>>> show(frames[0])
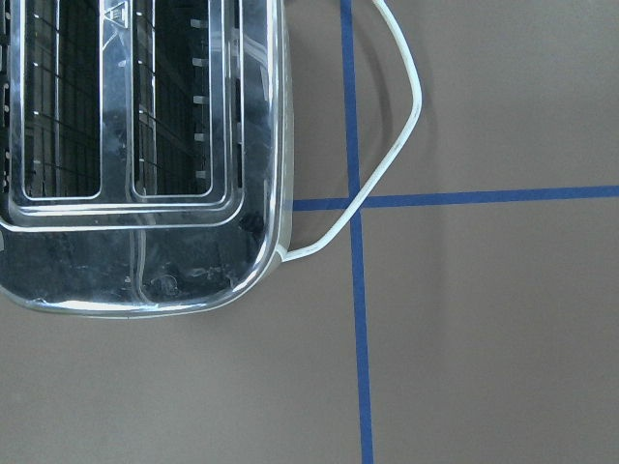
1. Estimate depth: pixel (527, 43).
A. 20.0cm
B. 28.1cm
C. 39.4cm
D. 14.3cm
C. 39.4cm
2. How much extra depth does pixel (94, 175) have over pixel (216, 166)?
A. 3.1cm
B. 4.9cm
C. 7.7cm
C. 7.7cm
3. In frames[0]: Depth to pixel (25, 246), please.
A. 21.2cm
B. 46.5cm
A. 21.2cm
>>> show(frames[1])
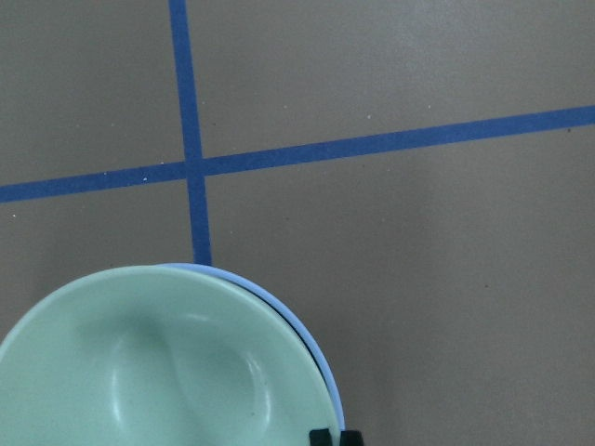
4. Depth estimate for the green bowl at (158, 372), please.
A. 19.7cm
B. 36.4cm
A. 19.7cm
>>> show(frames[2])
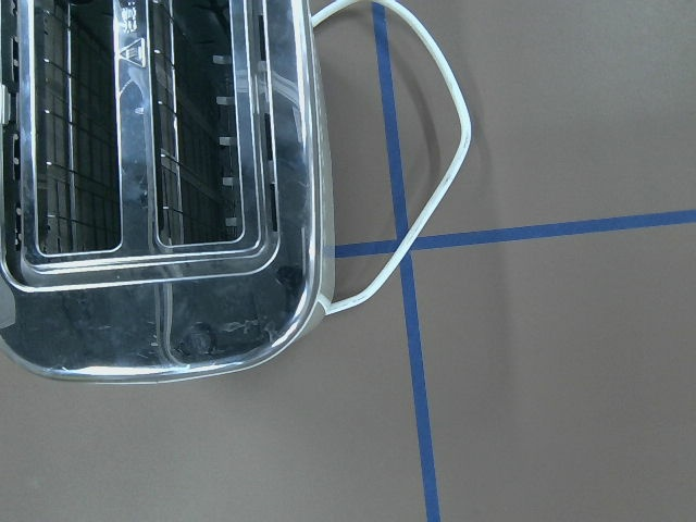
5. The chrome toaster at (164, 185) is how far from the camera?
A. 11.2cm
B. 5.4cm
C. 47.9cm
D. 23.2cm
D. 23.2cm
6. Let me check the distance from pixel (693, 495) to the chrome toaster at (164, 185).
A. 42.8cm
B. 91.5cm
A. 42.8cm
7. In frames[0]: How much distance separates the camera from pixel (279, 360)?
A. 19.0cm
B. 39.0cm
B. 39.0cm
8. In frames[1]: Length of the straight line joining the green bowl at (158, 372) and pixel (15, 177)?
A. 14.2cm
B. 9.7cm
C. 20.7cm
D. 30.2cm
A. 14.2cm
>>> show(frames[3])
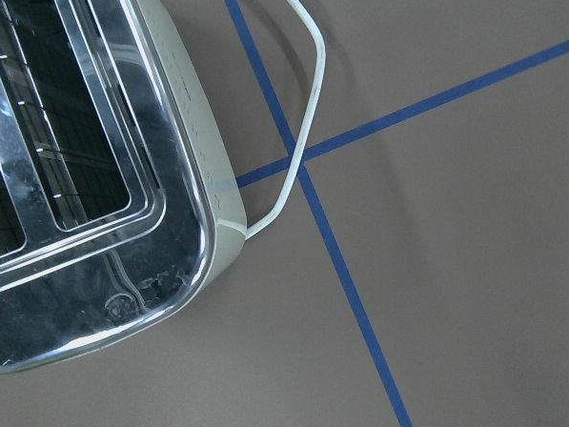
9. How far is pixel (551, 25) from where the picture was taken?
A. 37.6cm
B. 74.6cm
A. 37.6cm
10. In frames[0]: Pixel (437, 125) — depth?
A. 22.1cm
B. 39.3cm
B. 39.3cm
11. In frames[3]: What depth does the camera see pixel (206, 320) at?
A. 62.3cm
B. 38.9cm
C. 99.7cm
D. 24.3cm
B. 38.9cm
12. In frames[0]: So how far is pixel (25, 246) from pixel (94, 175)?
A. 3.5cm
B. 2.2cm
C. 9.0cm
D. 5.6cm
C. 9.0cm
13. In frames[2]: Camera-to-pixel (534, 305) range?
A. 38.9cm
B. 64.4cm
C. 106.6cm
A. 38.9cm
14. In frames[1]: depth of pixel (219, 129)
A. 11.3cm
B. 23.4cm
B. 23.4cm
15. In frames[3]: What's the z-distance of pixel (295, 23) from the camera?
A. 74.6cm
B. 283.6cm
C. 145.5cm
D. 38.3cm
D. 38.3cm
